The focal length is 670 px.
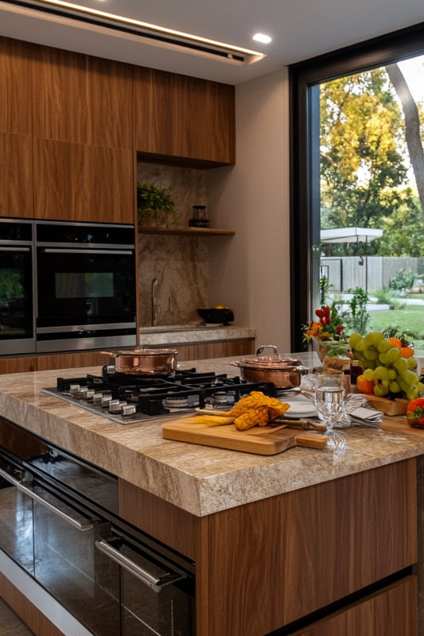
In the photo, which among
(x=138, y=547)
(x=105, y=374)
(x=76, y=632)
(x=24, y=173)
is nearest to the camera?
(x=138, y=547)

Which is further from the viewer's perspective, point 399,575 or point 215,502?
point 399,575

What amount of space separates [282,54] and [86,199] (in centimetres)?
157

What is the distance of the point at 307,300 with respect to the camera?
458 centimetres

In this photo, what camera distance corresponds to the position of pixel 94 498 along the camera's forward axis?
1.72m

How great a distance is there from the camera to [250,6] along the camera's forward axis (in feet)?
11.4

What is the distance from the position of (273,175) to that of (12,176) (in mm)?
1796

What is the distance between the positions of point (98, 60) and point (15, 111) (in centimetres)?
71

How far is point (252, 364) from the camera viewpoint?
85.6 inches

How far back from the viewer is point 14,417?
210cm

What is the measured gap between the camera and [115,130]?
4370 mm

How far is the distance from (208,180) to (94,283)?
1579 mm

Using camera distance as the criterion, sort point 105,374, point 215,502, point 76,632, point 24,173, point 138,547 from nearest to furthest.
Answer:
1. point 215,502
2. point 138,547
3. point 76,632
4. point 105,374
5. point 24,173

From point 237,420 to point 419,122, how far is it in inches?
116

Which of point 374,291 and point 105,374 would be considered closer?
point 105,374

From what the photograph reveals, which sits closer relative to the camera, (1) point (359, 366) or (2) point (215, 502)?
(2) point (215, 502)

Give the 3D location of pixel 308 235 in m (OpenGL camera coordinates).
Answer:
(0.66, 0.56, -4.52)

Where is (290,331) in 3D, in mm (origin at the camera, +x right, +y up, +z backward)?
(549, -90, -4631)

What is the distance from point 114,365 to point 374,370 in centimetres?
96

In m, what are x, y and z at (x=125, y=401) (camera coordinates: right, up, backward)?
(-0.24, -0.23, -1.84)

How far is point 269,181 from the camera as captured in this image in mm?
4742

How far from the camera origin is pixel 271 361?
2199 millimetres

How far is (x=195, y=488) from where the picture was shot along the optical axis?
4.04 ft
